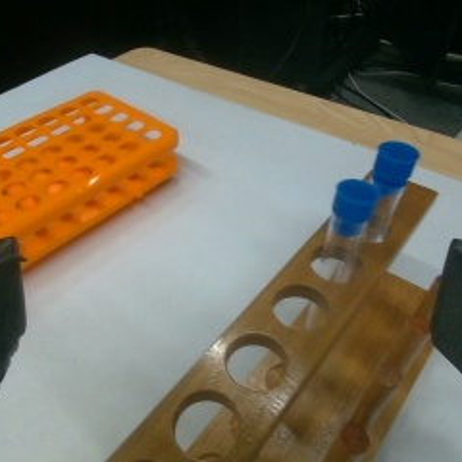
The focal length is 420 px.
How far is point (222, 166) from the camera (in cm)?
38.4
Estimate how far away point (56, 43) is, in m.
1.163
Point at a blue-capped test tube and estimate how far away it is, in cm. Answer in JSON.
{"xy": [357, 193], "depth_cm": 16.1}
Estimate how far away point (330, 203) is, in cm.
33.8
